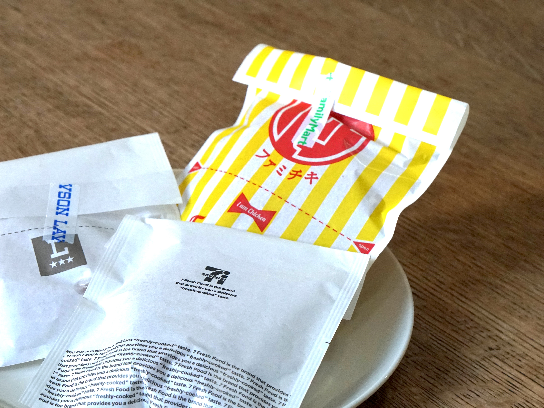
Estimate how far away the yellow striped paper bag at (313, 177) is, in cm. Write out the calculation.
Edge pixels: (233, 75), (453, 148)
True span ≈ 12.8 cm
Span in pixels = √((453 - 233)² + (148 - 75)²) = 232 px
Focal length ≈ 1680 px
Distance = focal length · true span / span in pixels = 1680 · 12.8 / 232 = 92.7 cm
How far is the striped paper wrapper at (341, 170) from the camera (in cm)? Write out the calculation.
Edge pixels: (233, 77), (451, 149)
True span ≈ 12.7 cm
Span in pixels = √((451 - 233)² + (149 - 77)²) = 230 px
Distance = focal length · true span / span in pixels = 1680 · 12.7 / 230 = 92.8 cm
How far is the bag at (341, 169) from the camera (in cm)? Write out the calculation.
Edge pixels: (235, 74), (453, 147)
True span ≈ 12.7 cm
Span in pixels = √((453 - 235)² + (147 - 74)²) = 230 px
Distance = focal length · true span / span in pixels = 1680 · 12.7 / 230 = 92.8 cm
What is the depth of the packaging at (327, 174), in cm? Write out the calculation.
Edge pixels: (233, 75), (452, 147)
True span ≈ 12.7 cm
Span in pixels = √((452 - 233)² + (147 - 75)²) = 231 px
Distance = focal length · true span / span in pixels = 1680 · 12.7 / 231 = 92.4 cm
